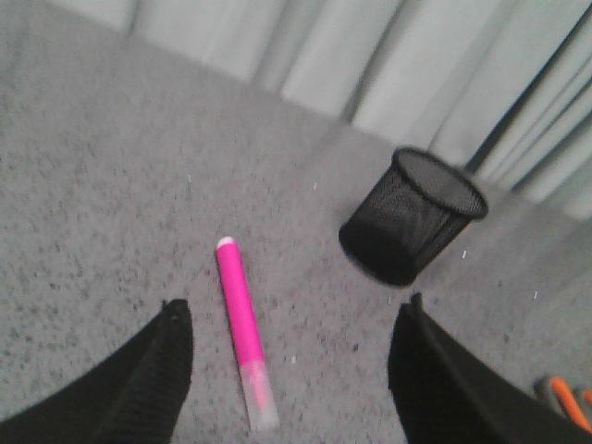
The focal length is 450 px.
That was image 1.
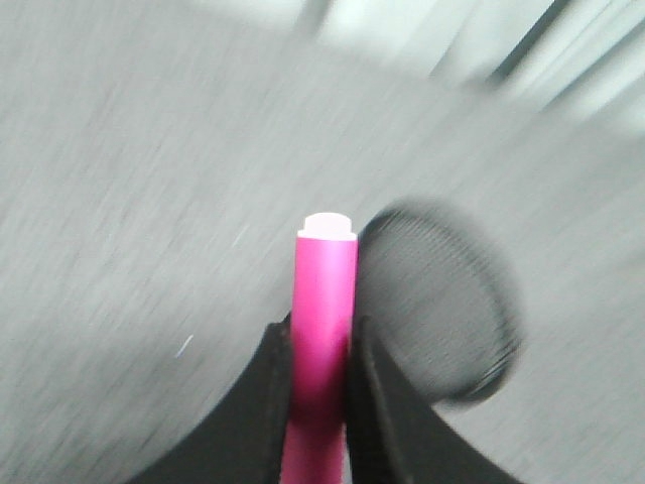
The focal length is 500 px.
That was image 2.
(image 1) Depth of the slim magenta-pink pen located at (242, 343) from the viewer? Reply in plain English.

The camera is 0.273 m from the slim magenta-pink pen located at (242, 343).

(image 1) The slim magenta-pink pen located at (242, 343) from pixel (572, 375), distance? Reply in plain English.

My estimate is 0.333 m.

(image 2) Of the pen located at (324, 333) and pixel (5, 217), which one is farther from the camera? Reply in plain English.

I'd go with pixel (5, 217).

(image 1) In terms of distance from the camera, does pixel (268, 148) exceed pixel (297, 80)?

no

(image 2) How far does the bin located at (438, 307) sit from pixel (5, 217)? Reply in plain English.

Looks like 0.222 m.

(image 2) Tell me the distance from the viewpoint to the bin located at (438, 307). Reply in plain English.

0.242 m.

